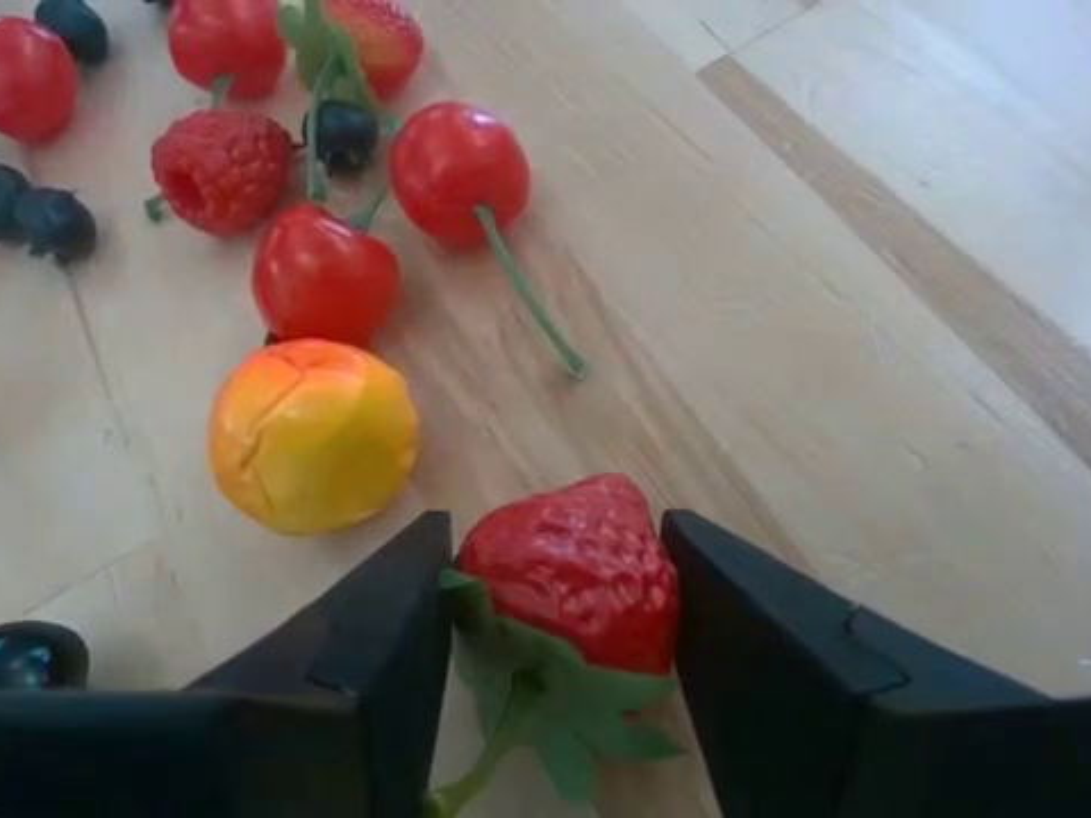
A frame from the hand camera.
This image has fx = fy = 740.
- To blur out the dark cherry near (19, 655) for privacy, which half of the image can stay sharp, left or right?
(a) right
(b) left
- a
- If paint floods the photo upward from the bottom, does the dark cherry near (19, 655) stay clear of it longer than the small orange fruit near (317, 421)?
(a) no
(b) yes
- a
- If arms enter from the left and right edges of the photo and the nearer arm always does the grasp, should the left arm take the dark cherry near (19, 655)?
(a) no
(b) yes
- b
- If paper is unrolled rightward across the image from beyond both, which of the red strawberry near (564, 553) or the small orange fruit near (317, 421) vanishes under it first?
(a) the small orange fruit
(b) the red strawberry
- a
